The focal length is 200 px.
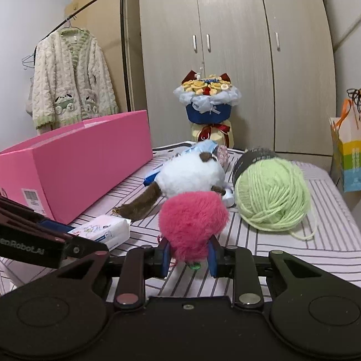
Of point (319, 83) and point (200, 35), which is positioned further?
point (200, 35)

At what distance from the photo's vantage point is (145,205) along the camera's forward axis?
242 millimetres

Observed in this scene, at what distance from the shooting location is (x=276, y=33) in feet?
2.516

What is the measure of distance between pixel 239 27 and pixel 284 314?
1171 mm

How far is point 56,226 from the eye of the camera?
18.2cm

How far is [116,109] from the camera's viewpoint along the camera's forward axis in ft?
4.066

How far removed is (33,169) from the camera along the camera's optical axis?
0.199m

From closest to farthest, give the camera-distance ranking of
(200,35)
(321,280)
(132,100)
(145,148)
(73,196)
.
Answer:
1. (321,280)
2. (73,196)
3. (145,148)
4. (200,35)
5. (132,100)

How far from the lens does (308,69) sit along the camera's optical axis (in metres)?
0.789

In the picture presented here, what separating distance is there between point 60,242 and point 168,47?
116.9 centimetres

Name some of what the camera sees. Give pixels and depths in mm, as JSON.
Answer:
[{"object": "fluffy magenta pom-pom", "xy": [193, 225], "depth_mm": 128}, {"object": "green yarn ball", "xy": [273, 196], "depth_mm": 184}]

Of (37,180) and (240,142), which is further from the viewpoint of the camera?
(240,142)

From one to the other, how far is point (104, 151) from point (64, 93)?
95.3 cm

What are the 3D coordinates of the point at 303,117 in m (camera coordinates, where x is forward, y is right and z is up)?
(0.900, 0.632, 0.333)

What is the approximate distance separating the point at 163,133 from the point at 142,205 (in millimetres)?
1000

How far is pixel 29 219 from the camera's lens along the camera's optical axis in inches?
6.32

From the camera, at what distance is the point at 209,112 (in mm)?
816

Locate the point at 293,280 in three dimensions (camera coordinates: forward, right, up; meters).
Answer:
(0.059, 0.040, -0.035)
